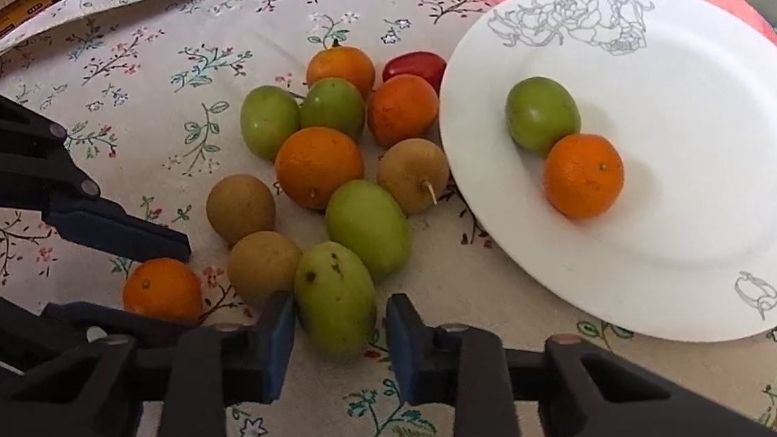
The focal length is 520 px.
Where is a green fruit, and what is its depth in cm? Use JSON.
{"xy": [365, 219], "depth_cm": 17.4}
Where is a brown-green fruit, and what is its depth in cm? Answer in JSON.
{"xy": [238, 203], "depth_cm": 19.0}
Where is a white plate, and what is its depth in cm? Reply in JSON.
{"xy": [722, 235], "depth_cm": 16.1}
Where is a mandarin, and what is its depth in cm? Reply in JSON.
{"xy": [584, 169], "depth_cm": 16.6}
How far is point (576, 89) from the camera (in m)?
0.219
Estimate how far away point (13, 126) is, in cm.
15.5
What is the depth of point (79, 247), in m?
0.216
